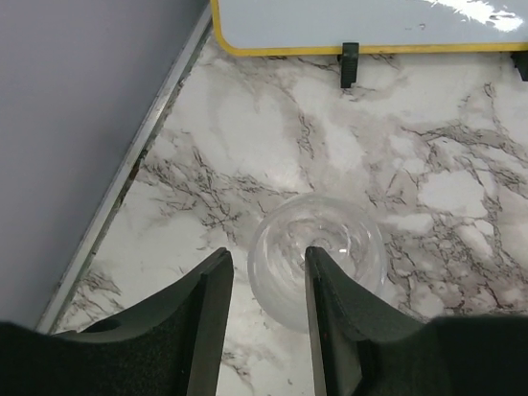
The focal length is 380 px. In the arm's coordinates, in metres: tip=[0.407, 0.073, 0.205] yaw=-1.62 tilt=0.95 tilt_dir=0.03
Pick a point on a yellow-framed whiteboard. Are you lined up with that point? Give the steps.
Yellow-framed whiteboard: pixel (398, 6)
Going straight down, the gripper lands at: (300, 244)
Gap right in the picture ≈ 0.081 m
Gap up in the picture ≈ 0.184 m
Picture right, in the arm's axes = (cos(yaw), sin(yaw)) = (cos(-1.62), sin(-1.62)) = (-0.049, -0.999)
Picture up, in the arm's axes = (-sin(yaw), cos(yaw)) = (0.999, -0.049)
Move = gap right × picture right + gap up × picture up = 0.081 × (-0.049, -0.999) + 0.184 × (0.999, -0.049) = (0.180, -0.090) m
Target = tip + move = (0.407, 0.073) + (0.180, -0.090) = (0.587, -0.017) m
Length of the move = √(0.180² + (-0.090)²) = 0.201 m
Lined up (within 0.02 m)? 0.201 ≥ 0.02, so no
